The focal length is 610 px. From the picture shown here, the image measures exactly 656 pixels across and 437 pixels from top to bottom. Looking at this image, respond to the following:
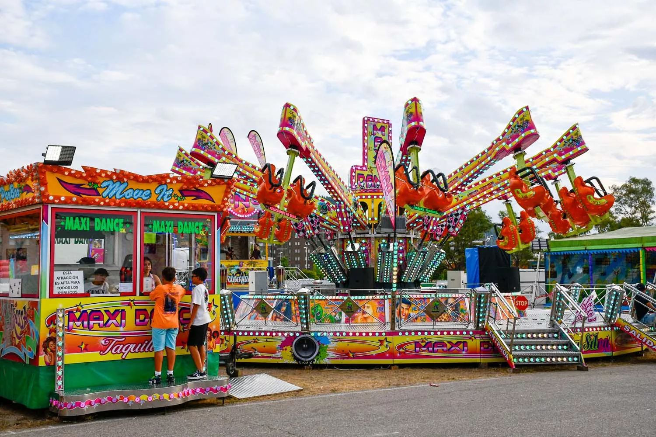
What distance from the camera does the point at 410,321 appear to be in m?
12.4

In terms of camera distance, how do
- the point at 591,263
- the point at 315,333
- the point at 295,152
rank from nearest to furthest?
1. the point at 315,333
2. the point at 295,152
3. the point at 591,263

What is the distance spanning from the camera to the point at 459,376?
10734mm

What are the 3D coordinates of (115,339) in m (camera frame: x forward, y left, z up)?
(7.69, 2.69, -1.54)

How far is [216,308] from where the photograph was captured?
27.6 ft

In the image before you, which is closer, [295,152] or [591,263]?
[295,152]

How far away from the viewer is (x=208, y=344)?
837 centimetres

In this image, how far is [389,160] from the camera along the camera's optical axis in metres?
14.4

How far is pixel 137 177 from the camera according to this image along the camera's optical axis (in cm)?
788

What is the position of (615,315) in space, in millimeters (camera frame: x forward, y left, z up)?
(12844, -6094, -2059)

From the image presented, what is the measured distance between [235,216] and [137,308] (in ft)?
94.3

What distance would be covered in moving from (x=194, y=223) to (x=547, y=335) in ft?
24.4

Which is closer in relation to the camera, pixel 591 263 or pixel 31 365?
pixel 31 365

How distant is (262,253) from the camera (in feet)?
178

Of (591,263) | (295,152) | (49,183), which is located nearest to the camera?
(49,183)

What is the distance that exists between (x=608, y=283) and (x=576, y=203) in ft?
19.7

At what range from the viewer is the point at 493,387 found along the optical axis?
9.18 m

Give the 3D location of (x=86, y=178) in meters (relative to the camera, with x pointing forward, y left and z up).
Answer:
(7.59, 3.01, 0.49)

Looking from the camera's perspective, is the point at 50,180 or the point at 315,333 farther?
the point at 315,333

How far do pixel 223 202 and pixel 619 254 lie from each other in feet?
57.2

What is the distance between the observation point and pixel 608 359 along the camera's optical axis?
12883 millimetres

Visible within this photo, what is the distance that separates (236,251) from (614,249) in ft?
104

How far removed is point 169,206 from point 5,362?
297cm
